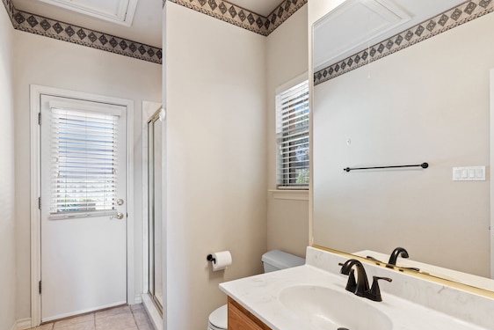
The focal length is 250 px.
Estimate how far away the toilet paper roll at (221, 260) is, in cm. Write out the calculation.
Edge pixels: (211, 261), (232, 261)
Physical span ≈ 16.1 cm
Span in pixels = 232 − 211 = 21 px
Distance from the camera = focal length × physical span / span in pixels = 250 × 16.1 / 21 = 191.7 cm
